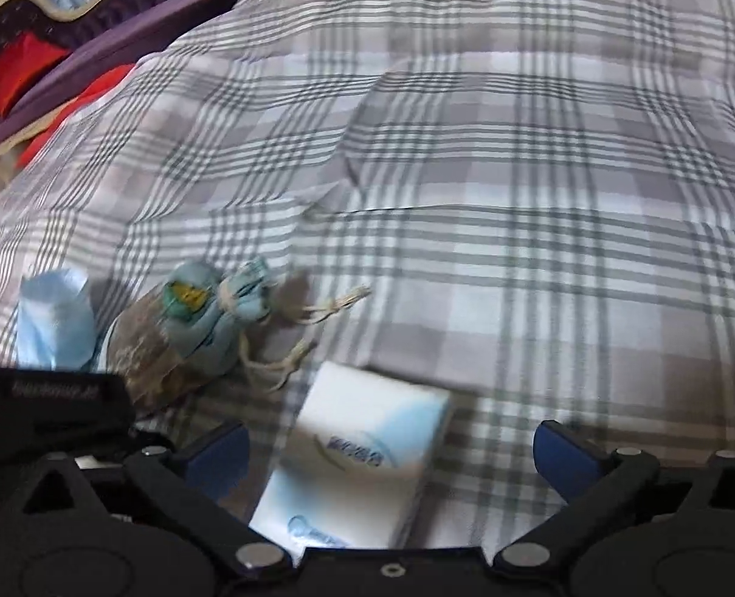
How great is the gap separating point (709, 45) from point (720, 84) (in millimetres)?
35

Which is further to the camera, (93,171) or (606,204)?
(93,171)

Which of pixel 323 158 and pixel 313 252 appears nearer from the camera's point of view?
pixel 313 252

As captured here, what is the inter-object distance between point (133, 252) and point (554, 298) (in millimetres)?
286

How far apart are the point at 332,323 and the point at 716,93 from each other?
1.178 feet

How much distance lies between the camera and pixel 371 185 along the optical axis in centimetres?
25.9

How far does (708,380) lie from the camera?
144 millimetres

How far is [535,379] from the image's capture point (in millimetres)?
167

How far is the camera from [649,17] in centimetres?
27.0

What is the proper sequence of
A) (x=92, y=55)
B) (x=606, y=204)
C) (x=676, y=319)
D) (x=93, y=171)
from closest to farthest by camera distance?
1. (x=676, y=319)
2. (x=606, y=204)
3. (x=93, y=171)
4. (x=92, y=55)

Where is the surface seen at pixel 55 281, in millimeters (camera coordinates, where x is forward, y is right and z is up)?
(264, -219, 14)

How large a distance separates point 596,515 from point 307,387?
0.15 m

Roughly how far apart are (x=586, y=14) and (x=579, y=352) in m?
0.29

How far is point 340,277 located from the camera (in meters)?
0.22

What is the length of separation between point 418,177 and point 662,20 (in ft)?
0.90

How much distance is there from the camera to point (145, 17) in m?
1.14

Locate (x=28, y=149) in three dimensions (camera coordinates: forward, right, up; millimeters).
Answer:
(868, -864, 382)

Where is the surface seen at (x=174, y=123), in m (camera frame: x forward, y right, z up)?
(0.365, -0.177, 0.159)

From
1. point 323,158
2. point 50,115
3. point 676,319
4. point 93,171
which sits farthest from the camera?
point 50,115

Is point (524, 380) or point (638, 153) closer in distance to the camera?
point (524, 380)

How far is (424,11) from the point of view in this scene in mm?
331

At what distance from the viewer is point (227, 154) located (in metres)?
0.34

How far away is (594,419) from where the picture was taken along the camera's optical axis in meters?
0.15
